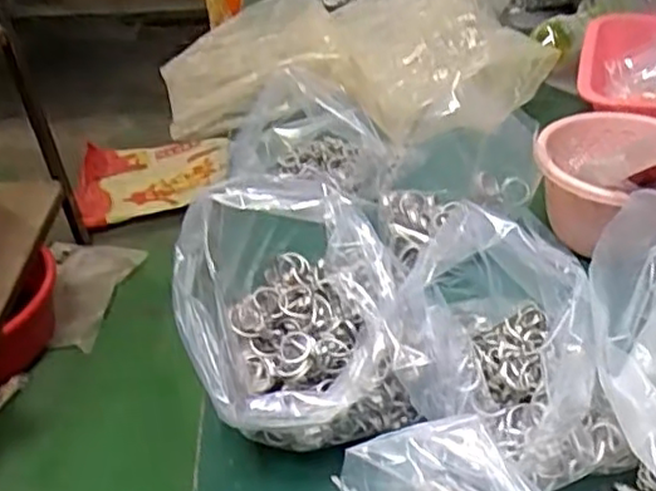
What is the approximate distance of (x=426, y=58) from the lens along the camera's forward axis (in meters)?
0.811

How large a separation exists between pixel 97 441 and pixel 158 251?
0.562 meters

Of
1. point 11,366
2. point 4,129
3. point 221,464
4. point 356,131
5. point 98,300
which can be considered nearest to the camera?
point 221,464

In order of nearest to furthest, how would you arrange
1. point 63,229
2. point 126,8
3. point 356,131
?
point 356,131, point 63,229, point 126,8

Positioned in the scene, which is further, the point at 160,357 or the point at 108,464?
the point at 160,357

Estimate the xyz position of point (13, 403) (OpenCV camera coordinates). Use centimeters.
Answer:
(-59.7, 30.3, 140.8)

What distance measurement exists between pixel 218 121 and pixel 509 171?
35.2 cm

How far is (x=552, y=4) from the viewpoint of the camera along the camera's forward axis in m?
1.036

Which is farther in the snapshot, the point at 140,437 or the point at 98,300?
the point at 98,300

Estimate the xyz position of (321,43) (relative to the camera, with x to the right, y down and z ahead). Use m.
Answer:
(-0.006, -0.227, 0.835)

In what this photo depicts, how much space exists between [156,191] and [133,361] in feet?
1.656

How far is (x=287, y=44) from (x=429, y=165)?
32.7 cm

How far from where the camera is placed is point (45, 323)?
1631 mm

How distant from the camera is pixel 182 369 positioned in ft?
5.315

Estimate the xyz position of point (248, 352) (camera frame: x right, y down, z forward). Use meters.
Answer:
(-0.049, 0.067, 0.451)

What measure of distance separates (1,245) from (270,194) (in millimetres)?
1279

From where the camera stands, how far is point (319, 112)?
0.692 metres

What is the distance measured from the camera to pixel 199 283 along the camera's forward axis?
41.2 cm

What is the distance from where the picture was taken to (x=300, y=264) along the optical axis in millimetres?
512

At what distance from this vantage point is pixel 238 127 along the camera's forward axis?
31.64 inches

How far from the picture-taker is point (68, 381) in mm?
1522

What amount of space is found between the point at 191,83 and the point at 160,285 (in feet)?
3.300

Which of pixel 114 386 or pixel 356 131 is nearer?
pixel 356 131
